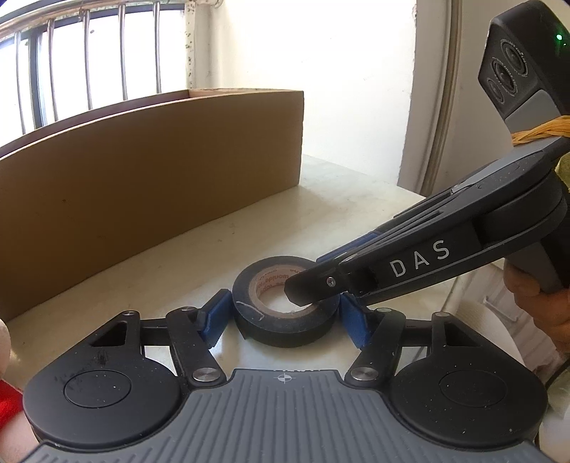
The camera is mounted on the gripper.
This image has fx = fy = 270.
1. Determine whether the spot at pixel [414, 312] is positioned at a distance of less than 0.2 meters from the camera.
yes
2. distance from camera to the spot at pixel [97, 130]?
0.126 meters
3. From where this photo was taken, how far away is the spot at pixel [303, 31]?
0.507 meters
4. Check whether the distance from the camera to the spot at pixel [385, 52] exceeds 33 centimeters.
yes
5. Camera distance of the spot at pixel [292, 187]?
0.312 meters
